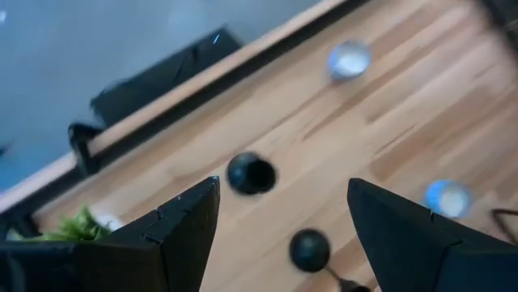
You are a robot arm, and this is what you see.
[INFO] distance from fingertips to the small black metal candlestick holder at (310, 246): 34 cm.
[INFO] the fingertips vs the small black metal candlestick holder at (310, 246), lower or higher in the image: Higher.
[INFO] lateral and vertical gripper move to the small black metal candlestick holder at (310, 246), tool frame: Right by 7 cm and down by 23 cm.
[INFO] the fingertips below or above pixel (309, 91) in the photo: Below.
